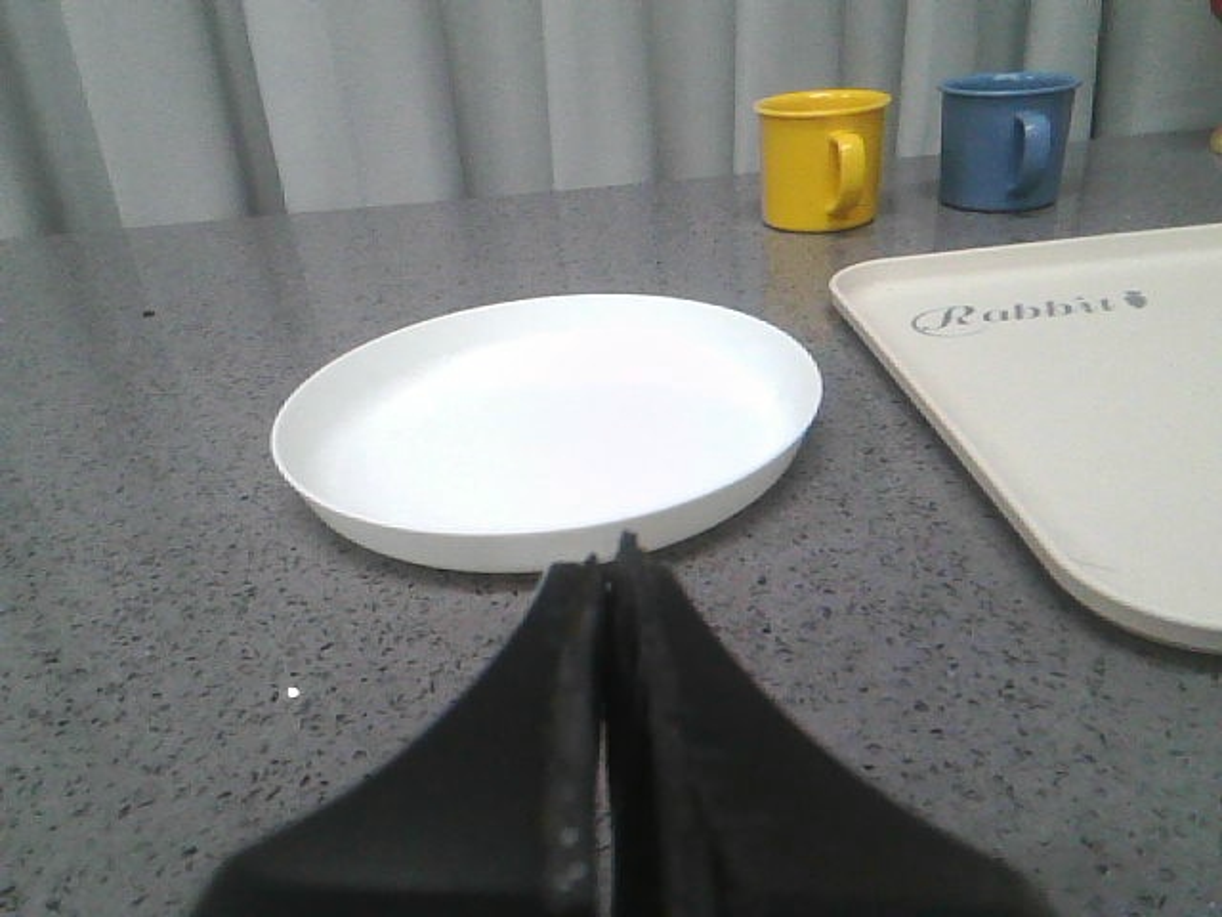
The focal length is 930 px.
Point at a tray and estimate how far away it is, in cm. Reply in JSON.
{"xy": [499, 438], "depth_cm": 33.2}
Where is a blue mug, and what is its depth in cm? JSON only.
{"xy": [1003, 119], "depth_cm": 51.6}
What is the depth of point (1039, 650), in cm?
21.4
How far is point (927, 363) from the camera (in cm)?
35.3
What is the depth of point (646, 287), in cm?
47.7
